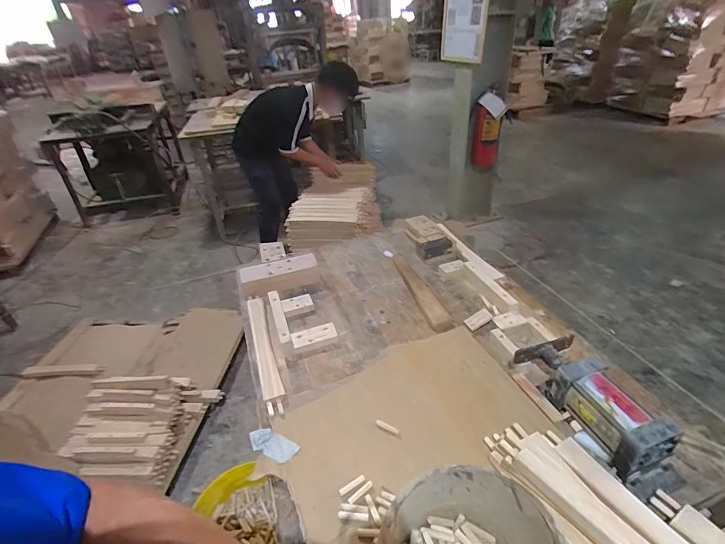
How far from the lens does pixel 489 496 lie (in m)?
0.522

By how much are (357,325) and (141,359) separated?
4.588 ft

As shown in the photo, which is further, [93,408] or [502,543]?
[93,408]

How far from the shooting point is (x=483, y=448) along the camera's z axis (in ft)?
2.351

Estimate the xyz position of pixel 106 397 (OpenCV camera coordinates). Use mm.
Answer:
(-993, 489, 1530)

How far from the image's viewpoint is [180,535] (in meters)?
0.301

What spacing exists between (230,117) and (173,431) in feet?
6.262

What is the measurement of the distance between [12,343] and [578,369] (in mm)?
2698

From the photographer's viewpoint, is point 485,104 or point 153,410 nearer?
point 153,410

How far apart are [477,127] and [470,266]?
5.777 feet

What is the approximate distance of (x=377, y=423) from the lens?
772 millimetres

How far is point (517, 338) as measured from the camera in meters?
0.949

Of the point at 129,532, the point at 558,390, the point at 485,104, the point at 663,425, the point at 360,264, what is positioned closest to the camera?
the point at 129,532

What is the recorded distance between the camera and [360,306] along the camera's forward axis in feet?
3.533

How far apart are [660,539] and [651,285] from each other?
198.2 centimetres

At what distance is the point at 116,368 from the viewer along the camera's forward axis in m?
1.904

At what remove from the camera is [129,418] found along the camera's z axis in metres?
1.486

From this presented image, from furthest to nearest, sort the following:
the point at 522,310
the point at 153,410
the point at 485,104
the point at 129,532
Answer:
the point at 485,104 → the point at 153,410 → the point at 522,310 → the point at 129,532

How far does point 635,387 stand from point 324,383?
63.8 centimetres

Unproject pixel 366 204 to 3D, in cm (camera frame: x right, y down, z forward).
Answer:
(2.0, -37.9, 221.8)

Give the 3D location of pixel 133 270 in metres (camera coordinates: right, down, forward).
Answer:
(-1.480, -0.008, 2.552)

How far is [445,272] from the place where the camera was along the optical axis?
1.157m

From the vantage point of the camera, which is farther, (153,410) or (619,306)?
(619,306)
